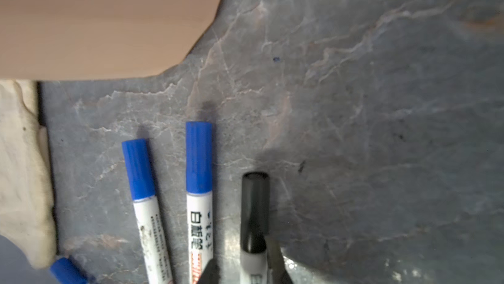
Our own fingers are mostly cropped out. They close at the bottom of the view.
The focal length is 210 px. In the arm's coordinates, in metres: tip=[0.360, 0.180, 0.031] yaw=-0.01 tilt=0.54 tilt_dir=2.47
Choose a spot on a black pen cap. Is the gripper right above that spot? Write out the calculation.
Black pen cap: at (256, 180)
Where the gripper would land: (245, 265)
Error right in the image: about 0.004 m
Error up in the image: about 0.038 m
Image right, in the arm's axes = (cos(yaw), sin(yaw)) = (cos(-0.01), sin(-0.01)) = (1.000, -0.010)
Image up, in the arm's axes = (-sin(yaw), cos(yaw)) = (0.010, 1.000)
Move = error right * image right + error up * image up = 0.004 * (1.000, -0.010) + 0.038 * (0.010, 1.000) = (0.004, 0.038) m
New position = tip + move = (0.360, 0.180) + (0.004, 0.038) = (0.364, 0.218) m
Length of the move = sqrt(0.004^2 + 0.038^2) = 0.038 m
Lined up (within 0.02 m)? 0.038 >= 0.02, so no
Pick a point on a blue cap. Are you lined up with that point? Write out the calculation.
Blue cap: at (199, 130)
Where the gripper would land: (245, 265)
Error right in the image: about -0.027 m
Error up in the image: about 0.059 m
Image right, in the arm's axes = (cos(yaw), sin(yaw)) = (cos(-0.01), sin(-0.01)) = (1.000, -0.010)
Image up, in the arm's axes = (-sin(yaw), cos(yaw)) = (0.010, 1.000)
Move = error right * image right + error up * image up = -0.027 * (1.000, -0.010) + 0.059 * (0.010, 1.000) = (-0.026, 0.059) m
New position = tip + move = (0.360, 0.180) + (-0.026, 0.059) = (0.334, 0.239) m
Length of the move = sqrt((-0.026)^2 + 0.059^2) = 0.064 m
Lined up (within 0.02 m)? 0.064 >= 0.02, so no
